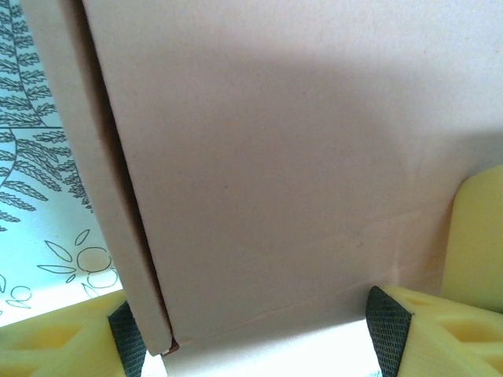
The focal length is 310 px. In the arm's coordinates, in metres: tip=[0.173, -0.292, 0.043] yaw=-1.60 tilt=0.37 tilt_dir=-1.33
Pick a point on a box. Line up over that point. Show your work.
Box: at (275, 157)
Going straight down, the gripper lands at: (260, 300)
Gap right in the picture ≈ 0.000 m
Gap up in the picture ≈ 0.048 m
Picture right, in the arm's axes = (cos(yaw), sin(yaw)) = (cos(-1.60), sin(-1.60)) = (-0.029, -1.000)
Picture up, in the arm's axes = (-sin(yaw), cos(yaw)) = (1.000, -0.029)
Move = gap right × picture right + gap up × picture up = 0.000 × (-0.029, -1.000) + 0.048 × (1.000, -0.029) = (0.048, -0.001) m
New position = tip + move = (0.173, -0.292) + (0.048, -0.001) = (0.221, -0.293) m
Length of the move = √(0.048² + (-0.001)²) = 0.048 m
Lined up before the move (within 0.02 m)? 0.048 ≥ 0.02, so no
